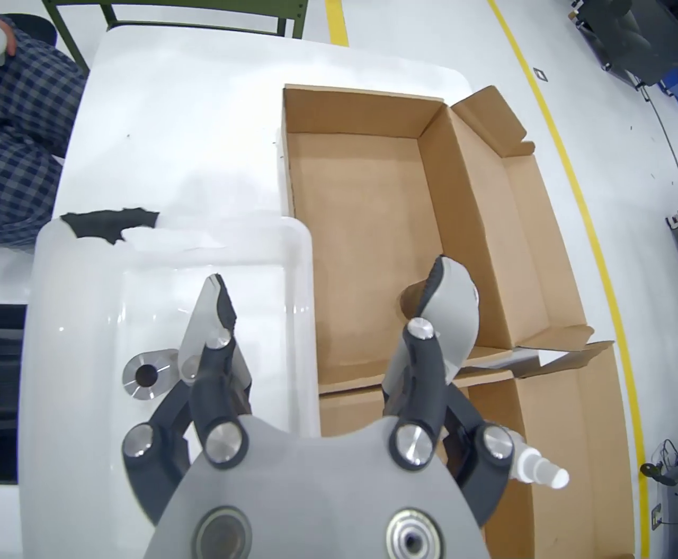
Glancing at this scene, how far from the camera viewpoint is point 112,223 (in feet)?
0.60

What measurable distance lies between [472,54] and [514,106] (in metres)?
0.44

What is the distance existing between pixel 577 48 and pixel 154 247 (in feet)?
12.46

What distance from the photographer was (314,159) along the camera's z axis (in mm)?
336

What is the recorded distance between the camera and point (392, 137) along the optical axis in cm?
37.0

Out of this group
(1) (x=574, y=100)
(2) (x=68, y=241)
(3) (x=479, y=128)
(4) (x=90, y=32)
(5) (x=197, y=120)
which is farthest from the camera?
(1) (x=574, y=100)

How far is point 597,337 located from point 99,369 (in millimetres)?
1902

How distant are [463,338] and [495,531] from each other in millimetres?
352

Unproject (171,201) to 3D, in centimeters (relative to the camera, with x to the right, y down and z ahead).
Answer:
(-18.4, -7.9, 29.2)

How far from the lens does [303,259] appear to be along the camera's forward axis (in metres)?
0.21

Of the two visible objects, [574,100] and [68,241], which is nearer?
[68,241]

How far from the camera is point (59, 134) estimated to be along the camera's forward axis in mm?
400

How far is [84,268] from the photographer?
21.7 centimetres

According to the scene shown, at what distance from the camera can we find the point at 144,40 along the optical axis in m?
0.33

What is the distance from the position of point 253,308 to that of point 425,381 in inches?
9.33

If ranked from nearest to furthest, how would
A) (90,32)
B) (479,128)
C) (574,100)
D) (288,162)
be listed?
(288,162)
(479,128)
(90,32)
(574,100)

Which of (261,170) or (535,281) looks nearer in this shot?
(261,170)

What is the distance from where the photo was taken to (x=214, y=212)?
0.979ft

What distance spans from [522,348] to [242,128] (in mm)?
424

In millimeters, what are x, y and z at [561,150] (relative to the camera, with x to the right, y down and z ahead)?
(1492, -767, 1509)

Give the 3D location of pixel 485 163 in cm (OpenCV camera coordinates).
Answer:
(22.7, -15.5, 35.8)

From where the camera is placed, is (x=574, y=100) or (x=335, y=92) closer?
(x=335, y=92)

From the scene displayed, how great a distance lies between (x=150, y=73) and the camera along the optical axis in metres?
0.32
